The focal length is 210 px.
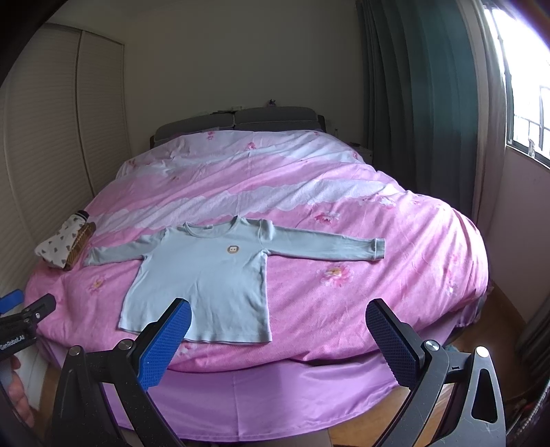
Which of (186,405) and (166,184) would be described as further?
(166,184)

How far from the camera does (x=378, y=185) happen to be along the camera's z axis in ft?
2.337

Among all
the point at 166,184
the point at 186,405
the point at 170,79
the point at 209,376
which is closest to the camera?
the point at 186,405

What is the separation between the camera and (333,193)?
0.672 m

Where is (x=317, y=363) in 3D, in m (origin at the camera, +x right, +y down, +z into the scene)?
(0.072, 0.237, 0.341)

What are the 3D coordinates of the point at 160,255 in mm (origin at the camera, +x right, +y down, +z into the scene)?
(-318, 53, 507)

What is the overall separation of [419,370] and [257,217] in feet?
1.959

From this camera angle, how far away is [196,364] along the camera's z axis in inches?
12.41

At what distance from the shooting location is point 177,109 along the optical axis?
6.435ft

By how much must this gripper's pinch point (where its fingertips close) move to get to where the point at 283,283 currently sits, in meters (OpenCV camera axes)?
(0.010, 0.062, 0.303)

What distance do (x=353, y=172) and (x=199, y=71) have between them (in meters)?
2.241

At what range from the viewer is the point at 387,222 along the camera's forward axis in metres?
0.540

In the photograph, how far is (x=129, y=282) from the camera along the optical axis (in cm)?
42.3

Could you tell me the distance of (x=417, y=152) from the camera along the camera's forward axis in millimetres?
1418

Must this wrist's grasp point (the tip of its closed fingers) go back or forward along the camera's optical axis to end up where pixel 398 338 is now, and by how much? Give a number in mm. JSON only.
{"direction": "back", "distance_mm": 57}

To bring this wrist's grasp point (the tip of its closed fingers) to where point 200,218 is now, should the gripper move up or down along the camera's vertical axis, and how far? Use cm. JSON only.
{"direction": "up", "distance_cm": 9.2}

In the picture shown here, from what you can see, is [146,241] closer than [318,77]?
Yes

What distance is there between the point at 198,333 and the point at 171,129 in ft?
7.406

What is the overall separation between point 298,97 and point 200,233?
2252 millimetres

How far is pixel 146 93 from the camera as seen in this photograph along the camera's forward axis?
175.5 cm

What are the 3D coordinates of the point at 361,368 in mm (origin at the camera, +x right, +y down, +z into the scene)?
(161, 258, 331)

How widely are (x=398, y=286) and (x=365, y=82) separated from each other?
2554 millimetres

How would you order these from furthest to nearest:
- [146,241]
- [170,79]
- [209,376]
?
[170,79], [146,241], [209,376]

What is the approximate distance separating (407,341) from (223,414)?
1.011 feet

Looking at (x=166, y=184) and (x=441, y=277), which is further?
(x=166, y=184)

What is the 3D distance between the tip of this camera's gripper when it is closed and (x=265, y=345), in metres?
0.252

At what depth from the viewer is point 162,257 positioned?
49.9cm
